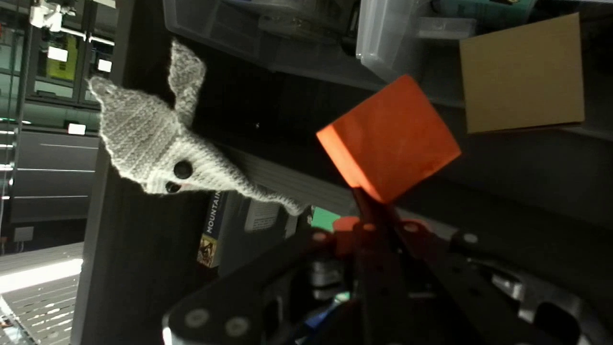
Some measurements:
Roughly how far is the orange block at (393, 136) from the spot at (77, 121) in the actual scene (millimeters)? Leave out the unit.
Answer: 5181
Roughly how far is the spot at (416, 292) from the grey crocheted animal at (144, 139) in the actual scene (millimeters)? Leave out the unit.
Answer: 314
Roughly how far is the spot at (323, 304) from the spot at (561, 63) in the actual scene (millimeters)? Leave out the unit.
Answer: 338
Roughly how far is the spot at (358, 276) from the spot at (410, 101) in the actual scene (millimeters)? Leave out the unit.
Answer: 87
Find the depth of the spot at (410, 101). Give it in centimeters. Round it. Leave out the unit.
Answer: 15
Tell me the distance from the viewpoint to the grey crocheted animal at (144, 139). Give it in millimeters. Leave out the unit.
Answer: 342
